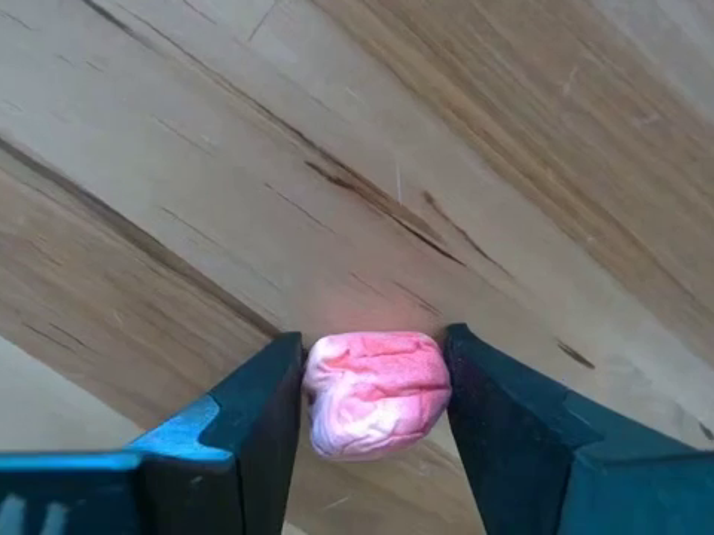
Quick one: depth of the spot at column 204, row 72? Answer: ~8.9cm
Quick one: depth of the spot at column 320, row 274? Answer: ~10.3cm
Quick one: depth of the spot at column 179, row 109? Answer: ~9.1cm
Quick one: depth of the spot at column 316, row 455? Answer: ~11.9cm
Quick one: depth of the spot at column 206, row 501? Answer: ~4.7cm
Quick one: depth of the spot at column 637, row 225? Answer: ~10.1cm
